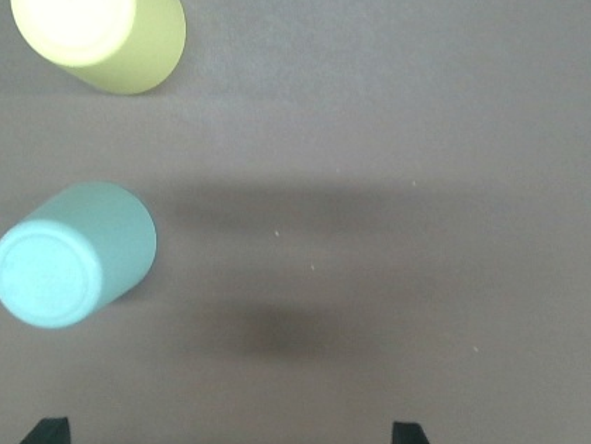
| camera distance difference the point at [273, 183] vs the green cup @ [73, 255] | 3.2in |
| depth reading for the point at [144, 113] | 13.0in |
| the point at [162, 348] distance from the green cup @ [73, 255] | 4.8in |
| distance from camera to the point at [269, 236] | 13.6in |
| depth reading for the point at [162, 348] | 14.1in |
